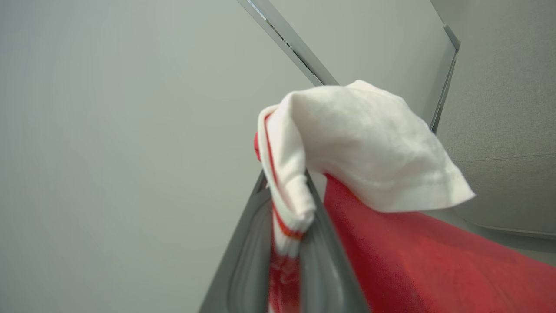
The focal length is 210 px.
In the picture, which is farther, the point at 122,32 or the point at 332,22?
the point at 332,22

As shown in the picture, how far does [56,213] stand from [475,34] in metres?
1.137

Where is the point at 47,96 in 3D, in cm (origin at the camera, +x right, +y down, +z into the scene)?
(-39.9, -9.3, 34.5)

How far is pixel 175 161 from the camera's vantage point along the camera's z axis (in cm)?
42.9

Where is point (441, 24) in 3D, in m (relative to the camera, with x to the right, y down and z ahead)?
(0.848, -0.659, 1.071)

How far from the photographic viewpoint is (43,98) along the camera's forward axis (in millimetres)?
342

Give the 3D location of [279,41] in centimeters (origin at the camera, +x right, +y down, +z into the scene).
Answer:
(0.5, -31.2, 60.5)

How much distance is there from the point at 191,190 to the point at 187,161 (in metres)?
0.060

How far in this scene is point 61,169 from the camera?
0.340 meters

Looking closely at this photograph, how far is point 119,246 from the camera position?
1.189 ft

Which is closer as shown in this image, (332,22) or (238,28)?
(238,28)

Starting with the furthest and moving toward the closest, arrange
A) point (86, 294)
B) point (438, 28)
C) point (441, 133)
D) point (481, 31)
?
1. point (438, 28)
2. point (481, 31)
3. point (441, 133)
4. point (86, 294)

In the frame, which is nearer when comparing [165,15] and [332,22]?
[165,15]

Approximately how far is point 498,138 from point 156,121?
2.208 feet

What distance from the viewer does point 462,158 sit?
1.461 ft

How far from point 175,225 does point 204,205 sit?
0.066 metres

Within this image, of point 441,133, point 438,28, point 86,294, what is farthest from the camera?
point 438,28

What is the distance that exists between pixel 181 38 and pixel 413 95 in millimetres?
874

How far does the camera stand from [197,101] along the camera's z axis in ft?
1.536

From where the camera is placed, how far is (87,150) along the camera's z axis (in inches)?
14.19

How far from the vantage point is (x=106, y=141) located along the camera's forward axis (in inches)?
14.76

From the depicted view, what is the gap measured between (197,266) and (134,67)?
41.6 cm

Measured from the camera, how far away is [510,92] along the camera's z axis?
421 millimetres
